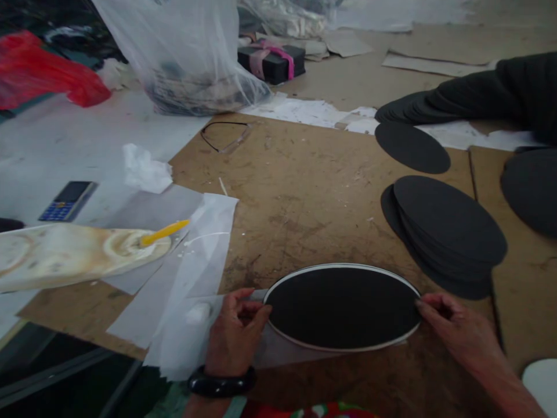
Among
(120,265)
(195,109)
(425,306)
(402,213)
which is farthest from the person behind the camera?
(195,109)

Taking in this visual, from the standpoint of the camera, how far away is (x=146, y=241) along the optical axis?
33.4 cm

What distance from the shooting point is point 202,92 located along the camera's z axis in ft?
1.624

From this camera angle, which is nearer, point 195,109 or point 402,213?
point 402,213

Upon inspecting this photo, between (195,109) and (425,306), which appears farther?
(195,109)

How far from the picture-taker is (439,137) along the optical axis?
1.356 feet

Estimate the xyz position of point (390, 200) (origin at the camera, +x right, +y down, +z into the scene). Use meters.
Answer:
(0.235, -0.025, 0.348)

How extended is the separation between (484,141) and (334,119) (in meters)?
0.402

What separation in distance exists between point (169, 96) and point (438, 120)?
0.729 m

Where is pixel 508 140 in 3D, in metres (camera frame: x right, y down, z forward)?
(0.598, -0.237, 0.376)

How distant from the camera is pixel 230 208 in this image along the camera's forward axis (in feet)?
1.275

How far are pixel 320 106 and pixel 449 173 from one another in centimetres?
44.0

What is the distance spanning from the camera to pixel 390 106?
463mm

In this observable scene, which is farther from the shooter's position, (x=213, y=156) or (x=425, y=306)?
(x=213, y=156)

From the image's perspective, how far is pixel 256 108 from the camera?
0.546m

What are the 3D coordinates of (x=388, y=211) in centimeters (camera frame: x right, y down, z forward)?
(22.9, 0.6, 34.5)

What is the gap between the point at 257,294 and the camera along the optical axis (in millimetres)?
329

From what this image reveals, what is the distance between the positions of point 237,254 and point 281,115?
516mm

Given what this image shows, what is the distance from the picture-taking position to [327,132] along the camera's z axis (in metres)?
0.476

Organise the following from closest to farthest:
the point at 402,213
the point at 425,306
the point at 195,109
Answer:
the point at 425,306
the point at 402,213
the point at 195,109

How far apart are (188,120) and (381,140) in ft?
1.879

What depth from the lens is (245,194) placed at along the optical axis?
423 mm

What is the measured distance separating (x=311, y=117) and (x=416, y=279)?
0.588 m
